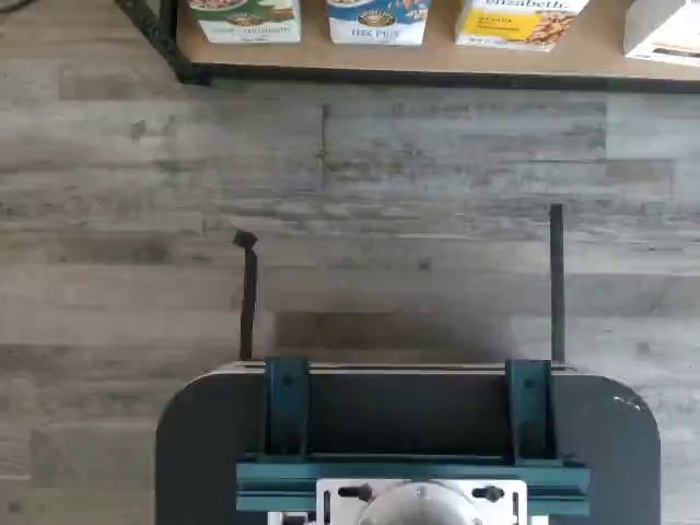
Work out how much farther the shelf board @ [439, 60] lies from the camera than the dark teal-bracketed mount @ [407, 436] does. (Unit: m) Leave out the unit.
0.260
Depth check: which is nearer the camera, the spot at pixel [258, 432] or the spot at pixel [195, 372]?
spot at pixel [258, 432]
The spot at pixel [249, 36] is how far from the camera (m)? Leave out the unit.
0.888
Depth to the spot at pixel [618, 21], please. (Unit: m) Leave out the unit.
0.917
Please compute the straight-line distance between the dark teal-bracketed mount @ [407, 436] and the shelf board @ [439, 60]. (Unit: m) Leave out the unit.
0.529
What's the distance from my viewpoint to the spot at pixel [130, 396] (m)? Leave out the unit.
0.992
